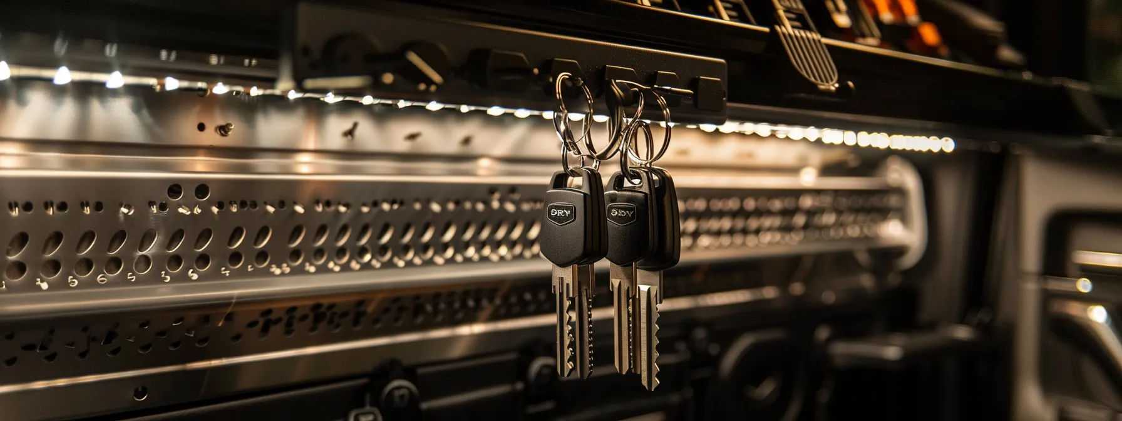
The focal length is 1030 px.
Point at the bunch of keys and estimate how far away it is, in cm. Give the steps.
Pixel: (610, 237)
Edge pixels: (613, 82), (617, 369)
Span in the image = √((617 - 613)² + (369 - 82)²) = 287 px
Actual span ≈ 10.3 cm
Depth = focal length × actual span / span in the image = 1030 × 10.3 / 287 = 37.0 cm
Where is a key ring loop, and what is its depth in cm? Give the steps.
Pixel: (565, 114)
Edge pixels: (566, 72), (576, 151)
Span in the image = √((576 - 566)² + (151 - 72)²) = 80 px
Actual span ≈ 2.9 cm
Depth = focal length × actual span / span in the image = 1030 × 2.9 / 80 = 37.3 cm
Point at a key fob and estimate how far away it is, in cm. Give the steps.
Pixel: (664, 225)
Edge pixels: (662, 269), (665, 171)
Span in the image = √((665 - 662)² + (269 - 171)²) = 98 px
Actual span ≈ 3.5 cm
Depth = focal length × actual span / span in the image = 1030 × 3.5 / 98 = 36.8 cm
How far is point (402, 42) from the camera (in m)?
0.336
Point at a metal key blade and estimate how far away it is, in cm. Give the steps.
Pixel: (583, 318)
Edge pixels: (583, 378), (585, 265)
Span in the image = √((585 - 583)² + (378 - 265)²) = 113 px
Actual span ≈ 4.2 cm
Depth = focal length × actual span / span in the image = 1030 × 4.2 / 113 = 38.3 cm
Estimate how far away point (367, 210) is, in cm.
49.9
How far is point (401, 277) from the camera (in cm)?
51.0
